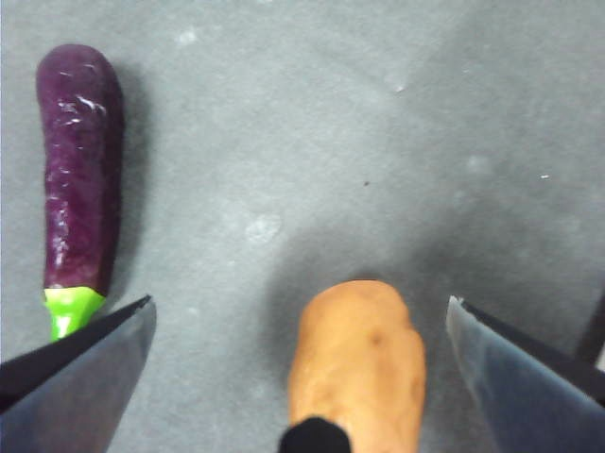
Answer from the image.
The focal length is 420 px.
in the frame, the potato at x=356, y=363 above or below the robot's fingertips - below
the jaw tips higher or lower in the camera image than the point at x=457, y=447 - higher
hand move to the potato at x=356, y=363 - 0.8 inches to the right, 2.0 inches down, 1.4 inches forward
